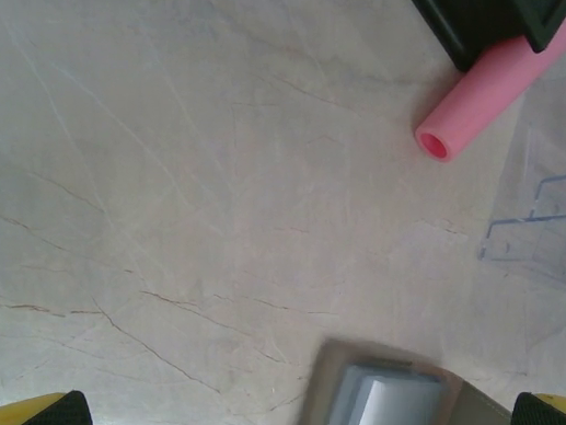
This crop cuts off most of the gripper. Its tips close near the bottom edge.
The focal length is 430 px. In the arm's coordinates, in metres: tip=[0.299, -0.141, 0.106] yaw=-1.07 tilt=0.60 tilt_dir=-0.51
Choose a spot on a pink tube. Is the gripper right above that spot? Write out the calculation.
Pink tube: at (500, 89)
Where the gripper would land: (185, 315)
Gap right in the picture ≈ 0.139 m
Gap up in the picture ≈ 0.093 m
Picture right, in the arm's axes = (cos(yaw), sin(yaw)) = (cos(-1.07), sin(-1.07)) = (0.480, -0.877)
Picture up, in the arm's axes = (-sin(yaw), cos(yaw)) = (0.877, 0.480)
Move = gap right × picture right + gap up × picture up = 0.139 × (0.480, -0.877) + 0.093 × (0.877, 0.480) = (0.148, -0.077) m
Goal = tip + move = (0.299, -0.141) + (0.148, -0.077) = (0.447, -0.218) m
Length of the move = √(0.148² + (-0.077)²) = 0.167 m
Lined up (within 0.02 m)? 0.167 ≥ 0.02, so no
